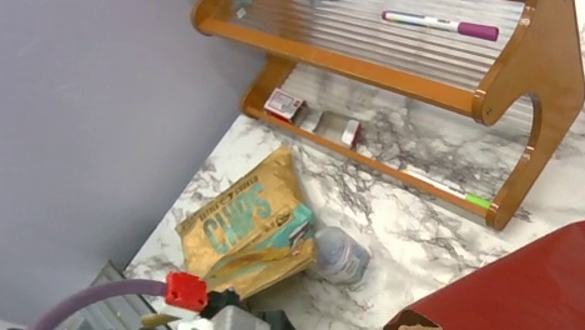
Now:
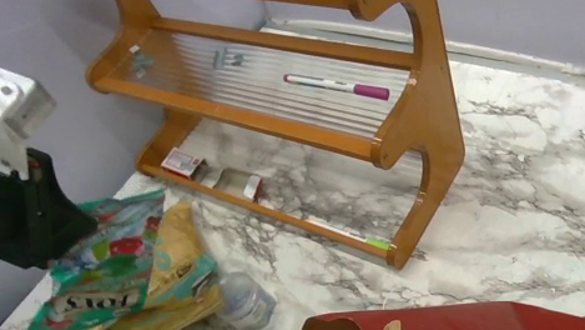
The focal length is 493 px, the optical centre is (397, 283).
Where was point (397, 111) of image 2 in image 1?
[505, 58]
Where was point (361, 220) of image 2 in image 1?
[461, 172]
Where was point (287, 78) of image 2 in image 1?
[386, 15]
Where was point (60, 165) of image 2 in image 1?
[173, 105]
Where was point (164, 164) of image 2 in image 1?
[266, 106]
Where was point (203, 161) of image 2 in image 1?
[304, 103]
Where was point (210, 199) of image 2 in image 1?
[309, 143]
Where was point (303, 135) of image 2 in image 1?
[401, 85]
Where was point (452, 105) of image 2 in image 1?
[573, 41]
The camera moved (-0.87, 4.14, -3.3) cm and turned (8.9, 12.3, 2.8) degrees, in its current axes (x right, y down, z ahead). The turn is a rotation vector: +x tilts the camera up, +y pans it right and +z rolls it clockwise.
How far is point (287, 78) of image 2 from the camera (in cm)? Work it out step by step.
Same point in image 1: (386, 15)
Lens distortion: small
Corrected for the turn = (386, 15) rotated by (-8.9, -12.3, -2.8) degrees = (271, 104)
Shift in y = 104 - 78 = 26 px
Pixels from centre = 104 - 283 = -179 px
Depth = (focal length * move down - pixels from centre * move ahead) / shift = (493 * 4.14 - (-179) * (-3.3)) / 26 = (2041.02 - 590.7) / 26 = 1450.32 / 26 = 55.8 cm
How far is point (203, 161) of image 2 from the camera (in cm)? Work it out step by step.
Same point in image 1: (304, 103)
Lens distortion: small
Corrected for the turn = (304, 103) rotated by (-8.9, -12.3, -2.8) degrees = (187, 184)
Shift in y = 184 - 161 = 23 px
Pixels from centre = 184 - 283 = -99 px
Depth = (focal length * move down - pixels from centre * move ahead) / shift = (493 * 4.14 - (-99) * (-3.3)) / 23 = (2041.02 - 326.7) / 23 = 1714.32 / 23 = 74.5 cm
